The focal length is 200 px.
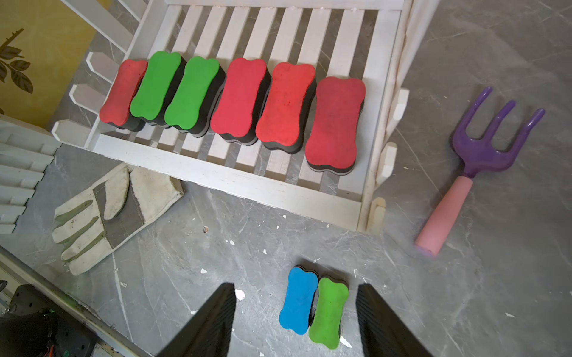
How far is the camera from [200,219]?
330 millimetres

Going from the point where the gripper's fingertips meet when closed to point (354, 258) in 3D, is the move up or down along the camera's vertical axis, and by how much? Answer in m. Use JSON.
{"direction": "down", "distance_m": 0.049}

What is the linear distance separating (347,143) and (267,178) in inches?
2.65

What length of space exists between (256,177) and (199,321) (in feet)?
0.359

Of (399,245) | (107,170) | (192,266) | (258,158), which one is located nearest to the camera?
(258,158)

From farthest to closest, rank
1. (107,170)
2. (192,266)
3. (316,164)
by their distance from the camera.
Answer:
1. (107,170)
2. (192,266)
3. (316,164)

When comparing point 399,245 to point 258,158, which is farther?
point 399,245

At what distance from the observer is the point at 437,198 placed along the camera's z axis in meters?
0.266

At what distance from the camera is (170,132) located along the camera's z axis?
20.9cm

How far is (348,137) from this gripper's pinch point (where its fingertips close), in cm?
10.6

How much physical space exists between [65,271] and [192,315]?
10.71 inches

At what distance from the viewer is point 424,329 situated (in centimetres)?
24.0

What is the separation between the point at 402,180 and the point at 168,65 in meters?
0.309

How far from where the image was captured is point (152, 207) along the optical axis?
13.63 inches

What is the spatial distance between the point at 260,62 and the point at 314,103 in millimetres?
59

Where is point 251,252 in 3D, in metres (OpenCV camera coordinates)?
(-0.060, 0.101, 0.301)

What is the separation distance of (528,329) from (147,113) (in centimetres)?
45.7

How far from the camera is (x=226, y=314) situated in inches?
3.41

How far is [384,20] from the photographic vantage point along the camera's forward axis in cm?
18.6

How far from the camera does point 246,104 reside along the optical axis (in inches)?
6.84

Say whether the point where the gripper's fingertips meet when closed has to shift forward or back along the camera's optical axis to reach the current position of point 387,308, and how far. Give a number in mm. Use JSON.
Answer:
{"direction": "back", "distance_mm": 17}

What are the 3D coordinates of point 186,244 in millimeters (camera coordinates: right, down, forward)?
(-170, 98, 326)

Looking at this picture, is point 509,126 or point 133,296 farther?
point 133,296

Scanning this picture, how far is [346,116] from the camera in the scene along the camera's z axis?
0.507 feet

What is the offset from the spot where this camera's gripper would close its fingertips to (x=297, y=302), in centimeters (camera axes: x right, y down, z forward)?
(0.6, 9.6, 16.1)

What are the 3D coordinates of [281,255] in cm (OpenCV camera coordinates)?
(-1.4, 10.2, 29.1)

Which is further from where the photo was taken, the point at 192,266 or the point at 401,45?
the point at 192,266
